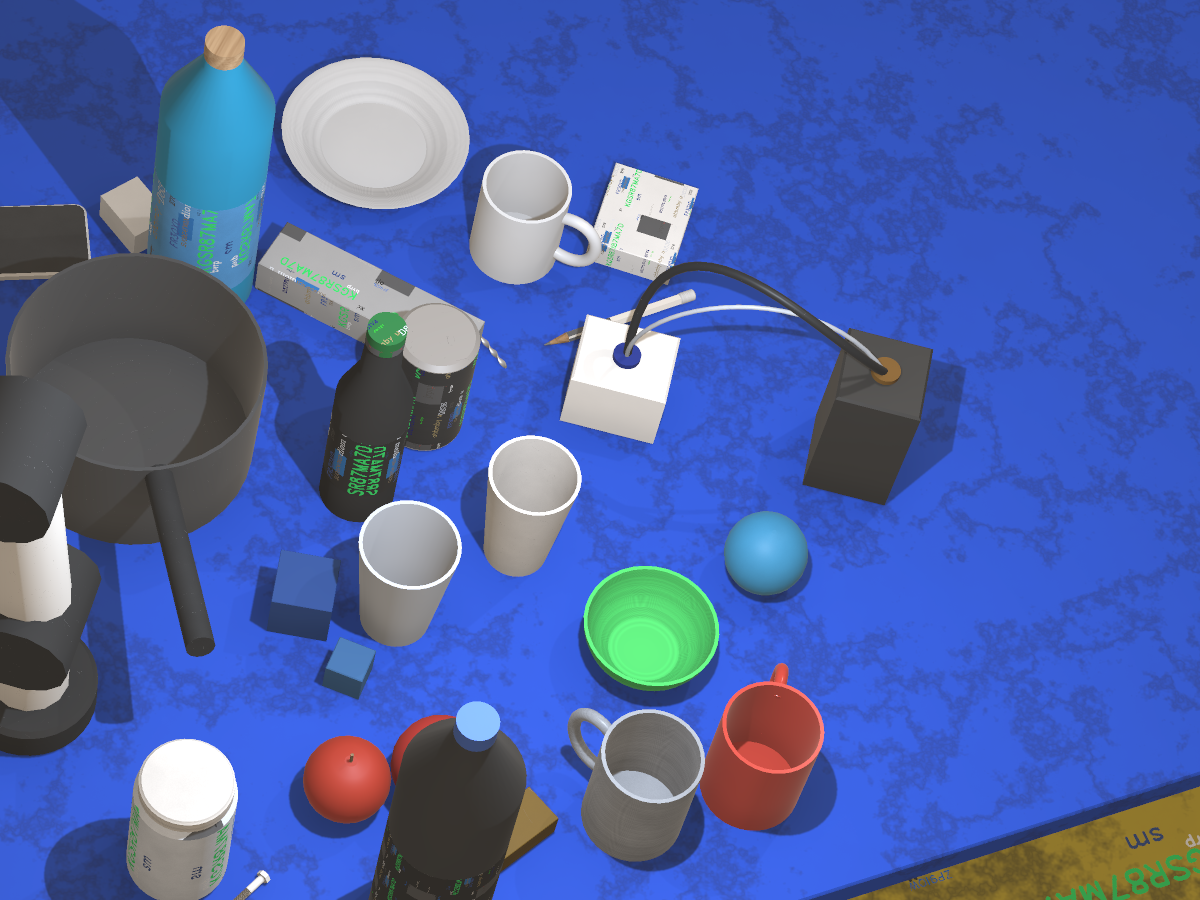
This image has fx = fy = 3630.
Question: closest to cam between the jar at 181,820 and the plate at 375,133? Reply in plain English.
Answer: Looks like the jar.

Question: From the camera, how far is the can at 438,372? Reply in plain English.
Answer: 2.82 metres from the camera.

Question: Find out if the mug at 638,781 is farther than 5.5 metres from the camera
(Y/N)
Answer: N

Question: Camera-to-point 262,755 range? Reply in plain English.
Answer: 2.75 metres.

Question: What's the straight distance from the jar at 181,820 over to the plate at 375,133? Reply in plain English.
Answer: ~0.74 metres

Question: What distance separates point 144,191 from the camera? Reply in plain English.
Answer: Somewhere near 2.98 metres.

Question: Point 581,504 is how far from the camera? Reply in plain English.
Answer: Roughly 2.92 metres.

